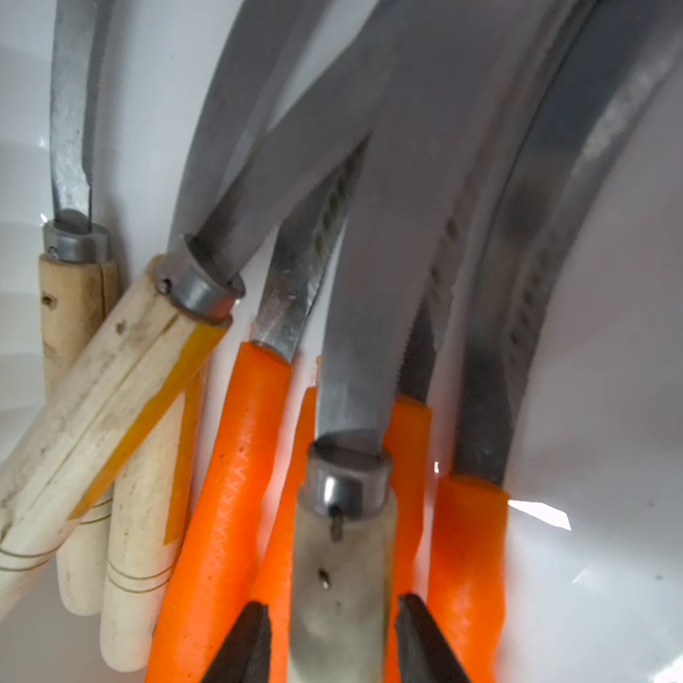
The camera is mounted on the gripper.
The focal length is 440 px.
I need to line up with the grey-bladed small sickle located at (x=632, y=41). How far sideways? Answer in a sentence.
In the left-right direction, the grey-bladed small sickle located at (x=632, y=41) is displaced from the claw by 4.6 cm to the right.

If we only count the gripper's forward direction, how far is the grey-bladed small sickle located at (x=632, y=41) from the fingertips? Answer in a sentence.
The gripper's remaining advance to be level with the grey-bladed small sickle located at (x=632, y=41) is 2.1 cm.

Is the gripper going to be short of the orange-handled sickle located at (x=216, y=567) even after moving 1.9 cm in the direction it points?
yes

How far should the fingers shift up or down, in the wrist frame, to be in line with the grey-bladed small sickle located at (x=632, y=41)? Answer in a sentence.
In the wrist view, the vertical jog that puts the tool tip in line with the grey-bladed small sickle located at (x=632, y=41) is 10.1 cm up.

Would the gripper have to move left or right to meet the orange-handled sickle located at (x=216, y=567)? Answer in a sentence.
Horizontally, the orange-handled sickle located at (x=216, y=567) is offset from the gripper to the left.

